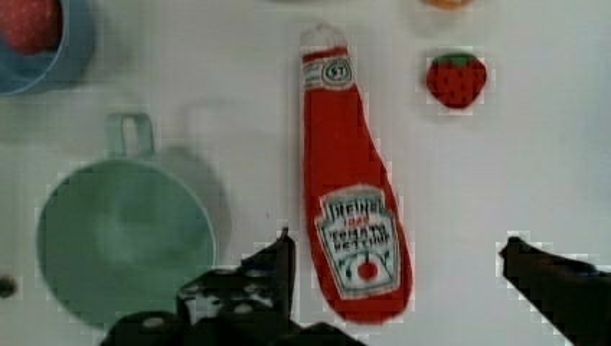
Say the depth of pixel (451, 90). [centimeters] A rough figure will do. 35 cm
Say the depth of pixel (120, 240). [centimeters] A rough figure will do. 37 cm
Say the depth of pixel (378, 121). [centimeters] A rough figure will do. 36 cm
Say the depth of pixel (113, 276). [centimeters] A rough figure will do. 36 cm
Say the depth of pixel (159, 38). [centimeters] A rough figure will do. 36 cm
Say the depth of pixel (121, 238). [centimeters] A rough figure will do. 37 cm
